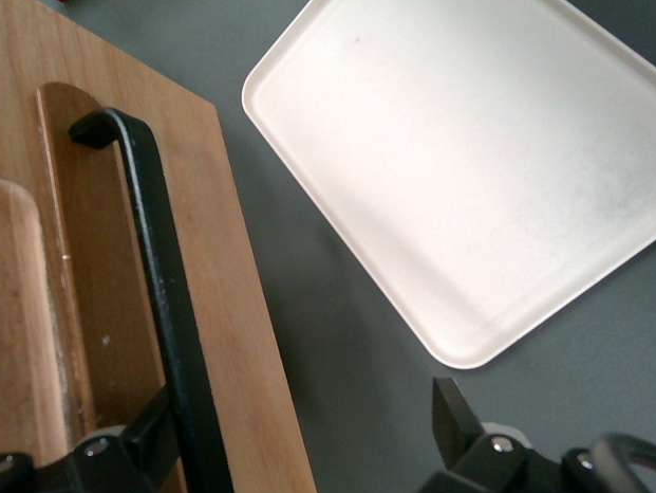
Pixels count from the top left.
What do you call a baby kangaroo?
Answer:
A joey
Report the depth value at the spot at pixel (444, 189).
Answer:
36.9cm
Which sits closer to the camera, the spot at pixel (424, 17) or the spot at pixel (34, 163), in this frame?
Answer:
the spot at pixel (34, 163)
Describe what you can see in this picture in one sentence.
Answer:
A wooden piece with a long black handle sits on a dark grey surface beside a white tray with rounded corners, with black gripper parts along the bottom edge.
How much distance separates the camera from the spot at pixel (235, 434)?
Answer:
18.1cm
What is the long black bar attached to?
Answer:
A wooden panel
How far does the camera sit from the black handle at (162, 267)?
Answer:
13.5cm
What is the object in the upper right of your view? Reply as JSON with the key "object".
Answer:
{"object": "white tray"}
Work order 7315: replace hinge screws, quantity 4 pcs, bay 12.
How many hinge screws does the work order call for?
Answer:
The work order calls for 4 pcs.
